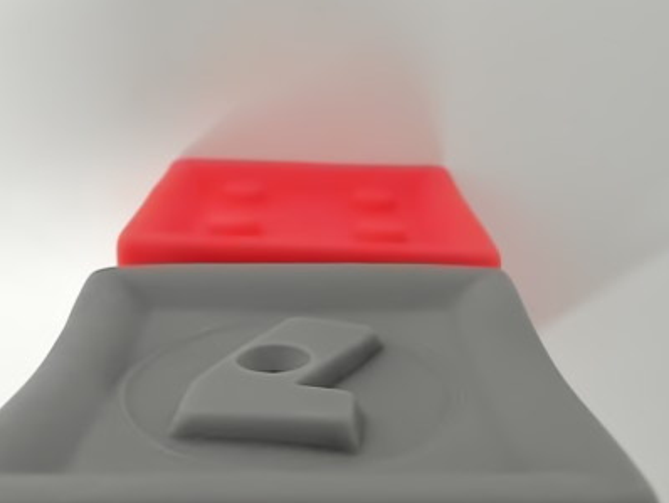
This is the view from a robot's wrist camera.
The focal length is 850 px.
**How far away does pixel x=390, y=64 sit from the point where this was shot?
A. 0.11 m
B. 0.07 m
C. 0.16 m**
C

**Okay, how far behind pixel x=221, y=295 does pixel x=51, y=296 sit?
A. 0.07 m
B. 0.11 m
C. 0.05 m
D. 0.03 m**
A

**Next, the distance between pixel x=51, y=296 and pixel x=390, y=64.
A. 0.08 m
B. 0.17 m**
A

**Say which is more distant from the camera: pixel x=427, y=259 or pixel x=115, y=91.
A. pixel x=427, y=259
B. pixel x=115, y=91**
B

